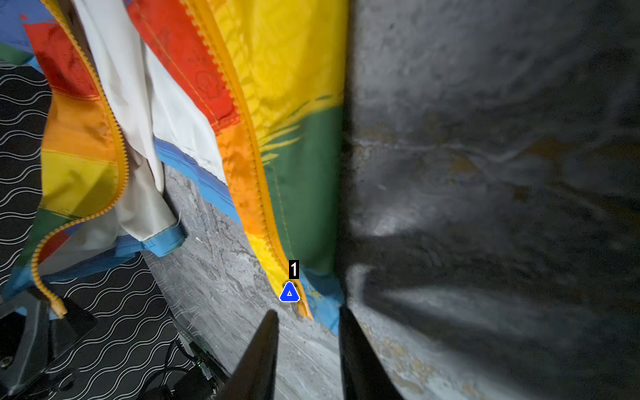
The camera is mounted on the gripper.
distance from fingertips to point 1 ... 17 millimeters.
